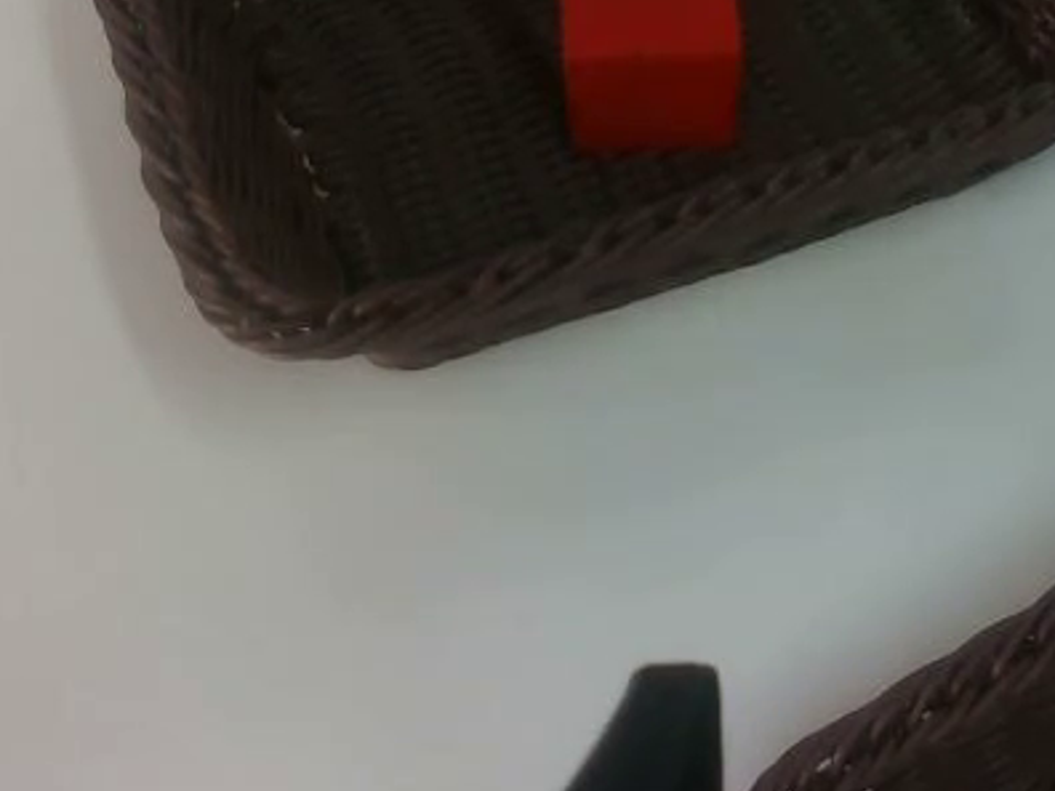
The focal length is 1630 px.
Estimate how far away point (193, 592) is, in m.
0.43
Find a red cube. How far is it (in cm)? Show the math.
Location: (654, 25)
Edge pixels: (561, 34), (742, 25)
Apparent span = √((742 − 561)² + (34 − 25)²) = 181 px
Real span ≈ 5.0 cm
Distance from the camera = focal length × real span / apparent span = 1630 × 5.0 / 181 = 45.0 cm
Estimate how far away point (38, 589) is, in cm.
43.4
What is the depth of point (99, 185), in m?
0.50
